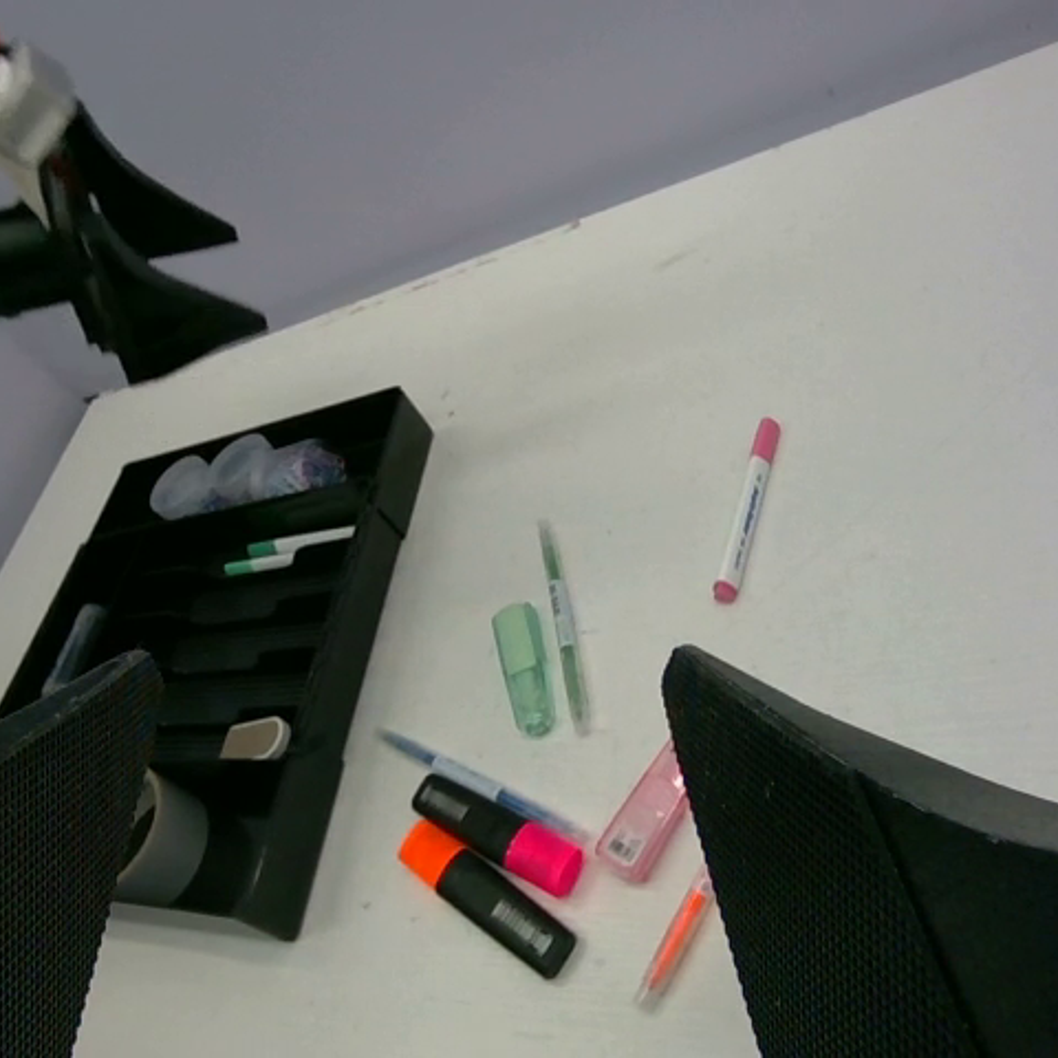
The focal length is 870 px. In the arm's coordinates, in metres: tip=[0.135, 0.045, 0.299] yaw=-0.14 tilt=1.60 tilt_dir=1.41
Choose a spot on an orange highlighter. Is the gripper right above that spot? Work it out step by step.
Orange highlighter: pixel (490, 911)
Going straight down, the gripper lands at: (806, 1013)
Offset right in the image ≈ -0.128 m
Offset up in the image ≈ 0.059 m
Image right, in the arm's axes = (cos(yaw), sin(yaw)) = (cos(-0.14), sin(-0.14)) = (0.990, -0.140)
Image up, in the arm's axes = (-sin(yaw), cos(yaw)) = (0.140, 0.990)
Move = offset right * image right + offset up * image up = -0.128 * (0.990, -0.140) + 0.059 * (0.140, 0.990) = (-0.118, 0.076) m
Target = tip + move = (0.135, 0.045) + (-0.118, 0.076) = (0.017, 0.121) m
Length of the move = sqrt((-0.118)^2 + 0.076^2) = 0.140 m
Lined up (within 0.02 m)? 0.140 >= 0.02, so no
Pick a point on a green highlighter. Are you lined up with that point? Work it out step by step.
Green highlighter: pixel (521, 668)
Going straight down, the gripper lands at: (806, 1013)
Offset right in the image ≈ -0.102 m
Offset up in the image ≈ 0.190 m
Image right, in the arm's axes = (cos(yaw), sin(yaw)) = (cos(-0.14), sin(-0.14)) = (0.990, -0.140)
Image up, in the arm's axes = (-sin(yaw), cos(yaw)) = (0.140, 0.990)
Move = offset right * image right + offset up * image up = -0.102 * (0.990, -0.140) + 0.190 * (0.140, 0.990) = (-0.074, 0.202) m
Target = tip + move = (0.135, 0.045) + (-0.074, 0.202) = (0.061, 0.247) m
Length of the move = sqrt((-0.074)^2 + 0.202^2) = 0.215 m
Lined up (within 0.02 m)? 0.215 >= 0.02, so no
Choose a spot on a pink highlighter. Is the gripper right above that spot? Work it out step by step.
Pink highlighter: pixel (508, 838)
Going straight down, the gripper lands at: (806, 1013)
Offset right in the image ≈ -0.115 m
Offset up in the image ≈ 0.091 m
Image right, in the arm's axes = (cos(yaw), sin(yaw)) = (cos(-0.14), sin(-0.14)) = (0.990, -0.140)
Image up, in the arm's axes = (-sin(yaw), cos(yaw)) = (0.140, 0.990)
Move = offset right * image right + offset up * image up = -0.115 * (0.990, -0.140) + 0.091 * (0.140, 0.990) = (-0.101, 0.106) m
Target = tip + move = (0.135, 0.045) + (-0.101, 0.106) = (0.034, 0.151) m
Length of the move = sqrt((-0.101)^2 + 0.106^2) = 0.146 m
Lined up (within 0.02 m)? 0.146 >= 0.02, so no
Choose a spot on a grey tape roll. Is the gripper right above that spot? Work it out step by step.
Grey tape roll: pixel (170, 827)
Going straight down, the gripper lands at: (806, 1013)
Offset right in the image ≈ -0.329 m
Offset up in the image ≈ 0.135 m
Image right, in the arm's axes = (cos(yaw), sin(yaw)) = (cos(-0.14), sin(-0.14)) = (0.990, -0.140)
Image up, in the arm's axes = (-sin(yaw), cos(yaw)) = (0.140, 0.990)
Move = offset right * image right + offset up * image up = -0.329 * (0.990, -0.140) + 0.135 * (0.140, 0.990) = (-0.307, 0.180) m
Target = tip + move = (0.135, 0.045) + (-0.307, 0.180) = (-0.172, 0.225) m
Length of the move = sqrt((-0.307)^2 + 0.180^2) = 0.356 m
Lined up (within 0.02 m)? 0.356 >= 0.02, so no
